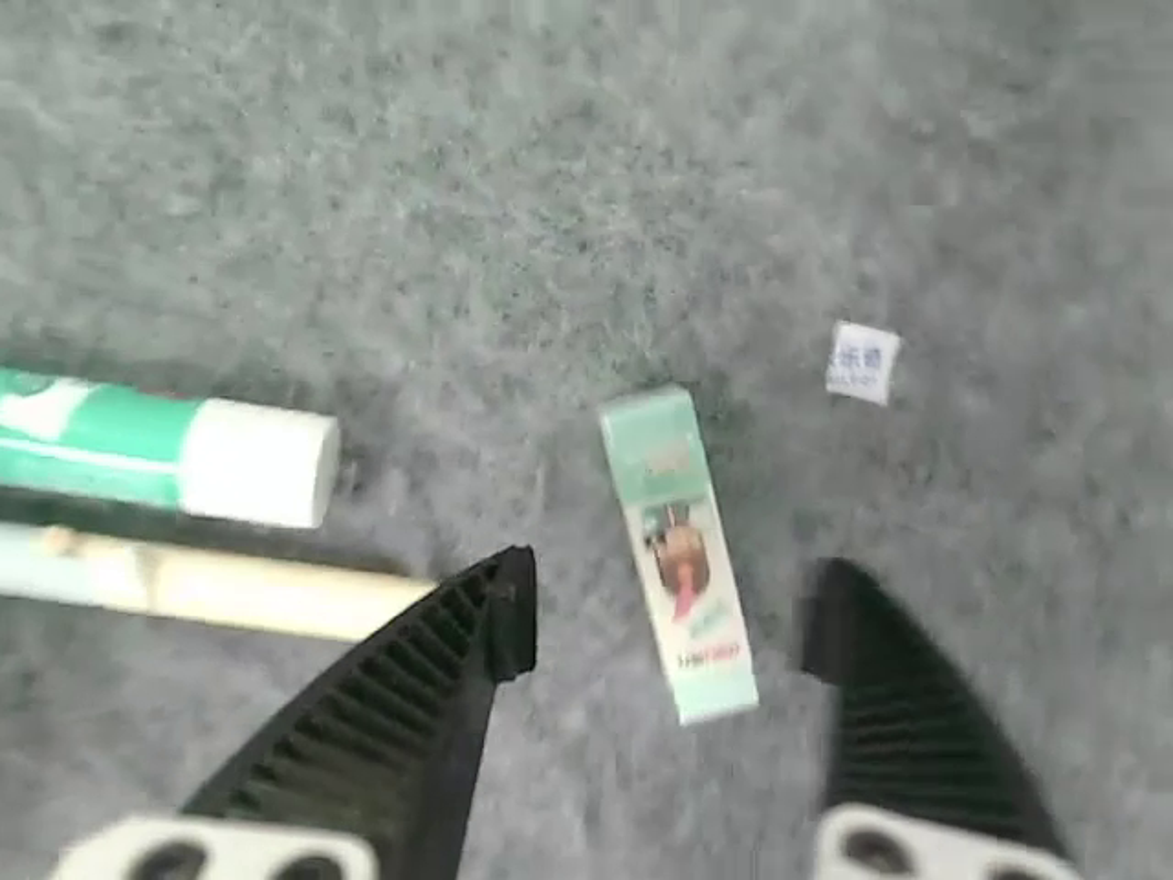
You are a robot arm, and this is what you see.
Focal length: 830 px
How far off is the white paper scrap at (x=860, y=362) from the small green eraser at (x=680, y=552) in centimetres? Leave out the unit.
5.2
What's the actual width across the white paper scrap in centimetres? Leave out the unit.
1.3
I'd like the distance from the camera to the small green eraser. Answer in centimetres. Leave out the unit.
16.0
Distance of the white paper scrap from the lens in centimetres? Leave out the unit.
16.6
